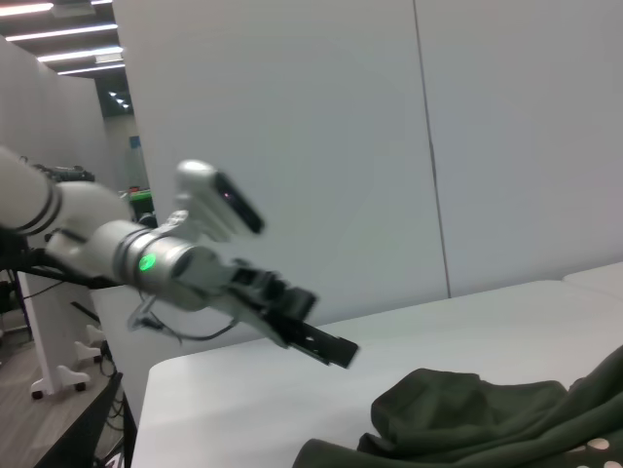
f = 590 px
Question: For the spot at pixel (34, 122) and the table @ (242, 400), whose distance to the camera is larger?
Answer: The spot at pixel (34, 122).

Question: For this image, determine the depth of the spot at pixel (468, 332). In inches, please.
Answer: 28.8 in.

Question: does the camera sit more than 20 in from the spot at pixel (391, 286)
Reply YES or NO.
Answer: YES.

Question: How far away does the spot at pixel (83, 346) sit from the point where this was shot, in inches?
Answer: 147.1 in.

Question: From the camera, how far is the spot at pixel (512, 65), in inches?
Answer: 35.0 in.

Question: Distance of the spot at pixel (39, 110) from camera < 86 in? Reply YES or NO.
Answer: NO.

